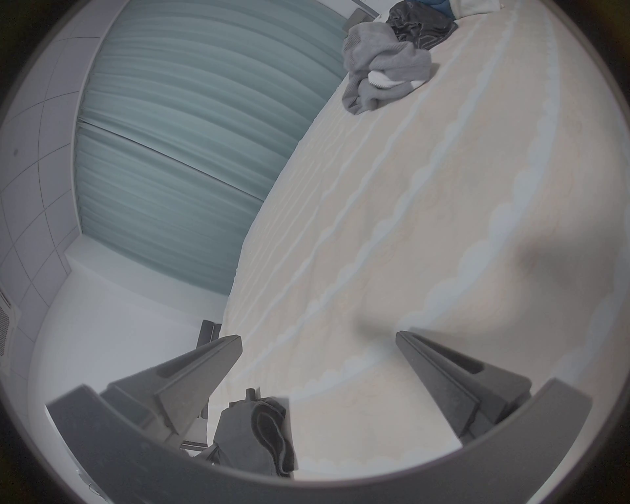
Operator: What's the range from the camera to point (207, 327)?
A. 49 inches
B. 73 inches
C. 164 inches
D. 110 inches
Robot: B
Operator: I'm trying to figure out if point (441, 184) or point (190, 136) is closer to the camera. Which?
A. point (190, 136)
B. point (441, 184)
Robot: B
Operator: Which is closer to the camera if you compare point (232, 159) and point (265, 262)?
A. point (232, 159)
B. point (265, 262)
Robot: B
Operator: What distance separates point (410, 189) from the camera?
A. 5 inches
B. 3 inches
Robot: A
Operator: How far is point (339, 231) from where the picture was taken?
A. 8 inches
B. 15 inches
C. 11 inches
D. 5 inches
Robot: A
